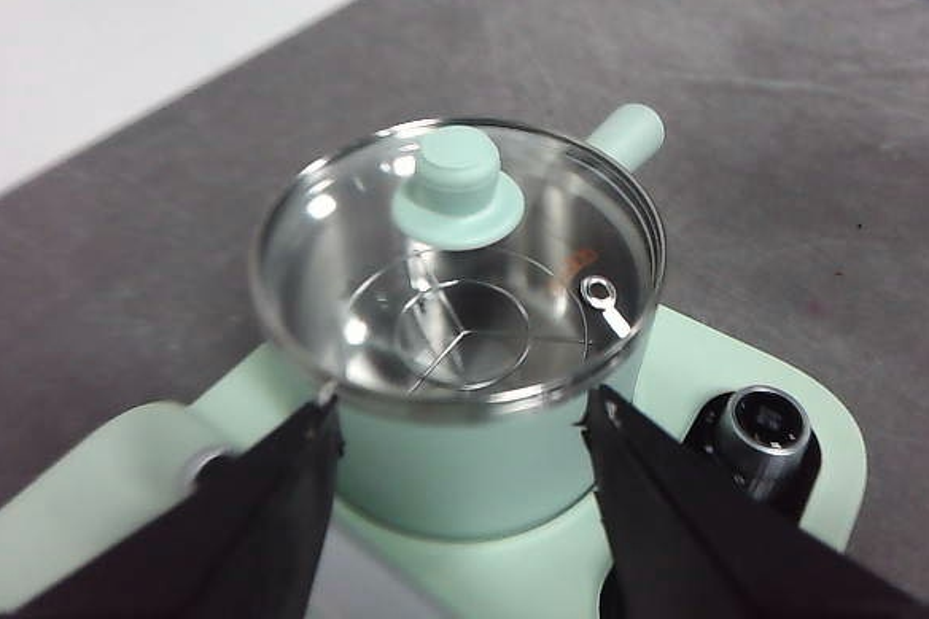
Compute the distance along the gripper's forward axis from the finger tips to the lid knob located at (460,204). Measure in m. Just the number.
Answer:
0.137
